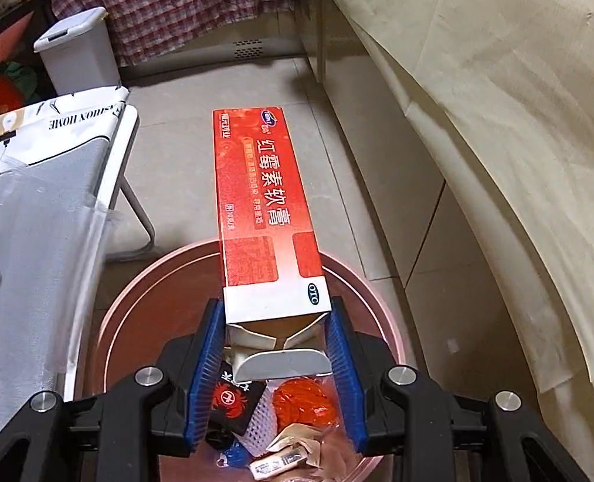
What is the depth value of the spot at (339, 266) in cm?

30.7 cm.

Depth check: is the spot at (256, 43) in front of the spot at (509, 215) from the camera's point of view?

No.

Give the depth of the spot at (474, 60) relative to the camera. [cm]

14.6 cm.

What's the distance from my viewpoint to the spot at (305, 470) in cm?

38.3 cm.

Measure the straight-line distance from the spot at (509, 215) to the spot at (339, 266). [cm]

18.5 cm.

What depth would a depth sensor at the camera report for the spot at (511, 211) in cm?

13.2 cm.

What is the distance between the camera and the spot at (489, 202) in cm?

14.8 cm.

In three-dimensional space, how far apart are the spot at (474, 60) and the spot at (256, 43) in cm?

114.3 cm.

